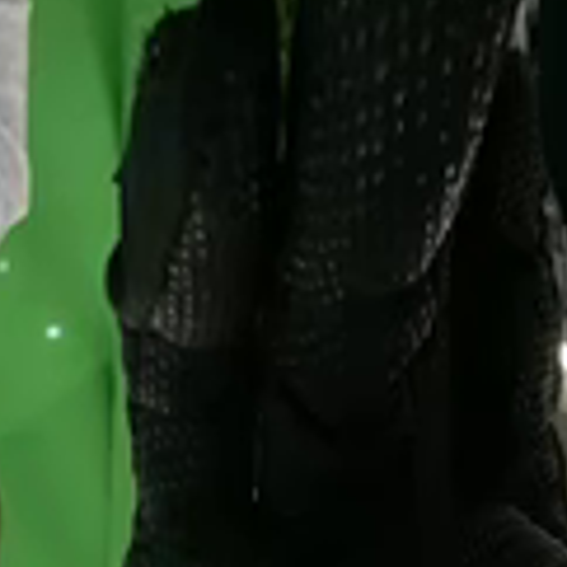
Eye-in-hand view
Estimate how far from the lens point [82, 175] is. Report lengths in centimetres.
103.8
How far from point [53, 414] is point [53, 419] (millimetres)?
6
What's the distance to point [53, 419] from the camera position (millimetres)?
1076
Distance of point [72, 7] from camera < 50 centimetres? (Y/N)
N
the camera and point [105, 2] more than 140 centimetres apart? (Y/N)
N
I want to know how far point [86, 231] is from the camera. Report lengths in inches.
41.6
